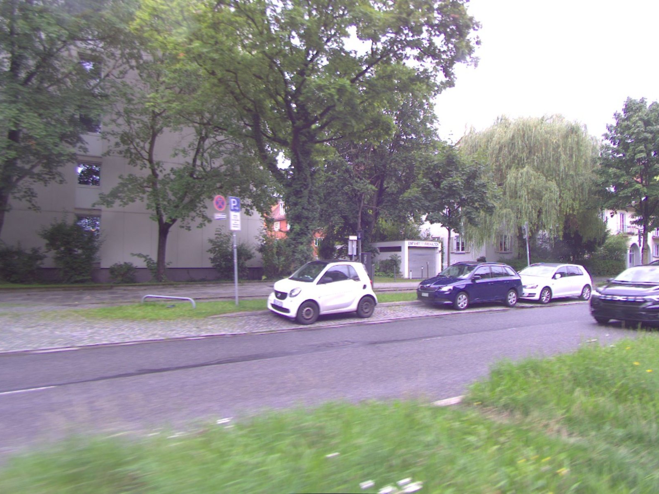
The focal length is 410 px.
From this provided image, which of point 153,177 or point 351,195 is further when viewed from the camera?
point 351,195

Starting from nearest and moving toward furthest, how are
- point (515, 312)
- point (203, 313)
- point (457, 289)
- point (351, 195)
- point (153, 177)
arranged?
point (203, 313) → point (515, 312) → point (457, 289) → point (153, 177) → point (351, 195)

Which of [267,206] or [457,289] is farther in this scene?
[267,206]

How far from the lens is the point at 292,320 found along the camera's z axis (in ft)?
33.6

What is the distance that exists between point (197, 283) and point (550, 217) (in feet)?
75.9

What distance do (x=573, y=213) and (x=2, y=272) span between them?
33.7 m

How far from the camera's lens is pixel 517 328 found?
8618 millimetres

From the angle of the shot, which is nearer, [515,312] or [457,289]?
[515,312]

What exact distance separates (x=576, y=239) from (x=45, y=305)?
3466 cm

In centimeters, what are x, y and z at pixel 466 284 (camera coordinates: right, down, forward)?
(442, 116, 1297)

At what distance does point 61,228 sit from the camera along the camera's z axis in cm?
1755

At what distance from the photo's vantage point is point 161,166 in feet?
69.2

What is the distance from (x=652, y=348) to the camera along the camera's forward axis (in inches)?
188

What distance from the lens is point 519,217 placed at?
26378 millimetres

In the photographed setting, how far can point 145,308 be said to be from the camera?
10982mm

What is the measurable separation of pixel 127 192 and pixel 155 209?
253 cm

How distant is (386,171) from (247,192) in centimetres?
1275

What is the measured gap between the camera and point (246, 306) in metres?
11.6

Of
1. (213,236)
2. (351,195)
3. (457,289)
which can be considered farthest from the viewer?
(351,195)

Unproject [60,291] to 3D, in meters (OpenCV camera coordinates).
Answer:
(-9.62, 1.53, 14.70)

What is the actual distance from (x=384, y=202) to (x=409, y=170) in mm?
5237

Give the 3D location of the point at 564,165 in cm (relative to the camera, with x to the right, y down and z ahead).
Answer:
(1603, -532, 2734)

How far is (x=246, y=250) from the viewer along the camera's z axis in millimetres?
21125
